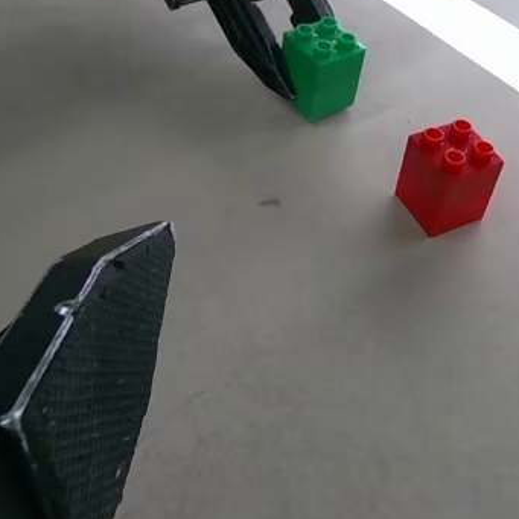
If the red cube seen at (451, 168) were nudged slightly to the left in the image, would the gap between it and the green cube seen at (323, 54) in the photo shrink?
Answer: yes
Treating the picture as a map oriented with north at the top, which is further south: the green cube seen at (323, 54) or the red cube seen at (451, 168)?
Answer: the red cube
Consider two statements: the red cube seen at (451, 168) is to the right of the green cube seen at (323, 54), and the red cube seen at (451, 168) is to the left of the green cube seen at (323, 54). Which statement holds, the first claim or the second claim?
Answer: the first claim
